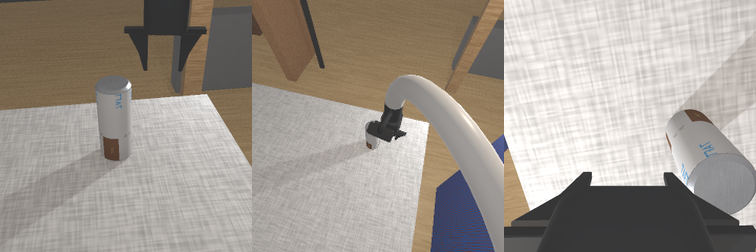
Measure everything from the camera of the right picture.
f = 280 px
From where the picture was taken, the can at (710, 162) is about 19.5 cm away.
The estimated distance from the point at (688, 164) to the point at (690, 77) is 12.9 cm.
Measured from the camera, the point at (738, 87) is 31.3 cm away.
The Euclidean distance from the point at (633, 91) to the can at (710, 162) measures 14.5 cm.
